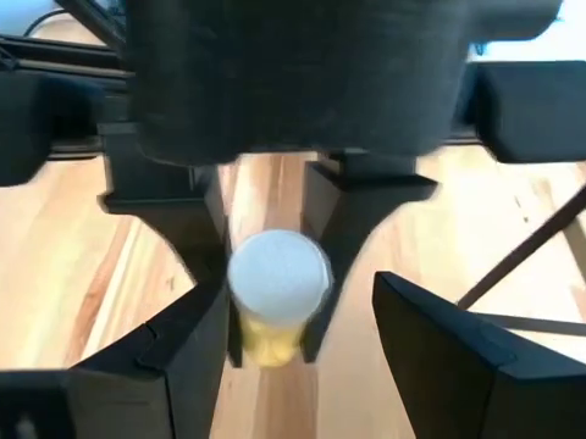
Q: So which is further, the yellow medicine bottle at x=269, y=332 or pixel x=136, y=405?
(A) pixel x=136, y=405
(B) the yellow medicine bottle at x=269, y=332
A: B
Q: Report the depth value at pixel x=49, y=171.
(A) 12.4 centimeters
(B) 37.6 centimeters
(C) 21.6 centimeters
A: B
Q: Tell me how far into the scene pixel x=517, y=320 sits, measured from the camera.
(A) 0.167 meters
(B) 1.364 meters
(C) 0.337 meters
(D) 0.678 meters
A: C
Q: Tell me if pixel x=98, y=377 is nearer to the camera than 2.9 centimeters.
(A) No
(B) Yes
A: A
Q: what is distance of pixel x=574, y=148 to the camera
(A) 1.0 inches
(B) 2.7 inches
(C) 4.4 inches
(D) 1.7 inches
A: C
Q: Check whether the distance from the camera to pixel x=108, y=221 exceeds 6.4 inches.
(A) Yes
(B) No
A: A
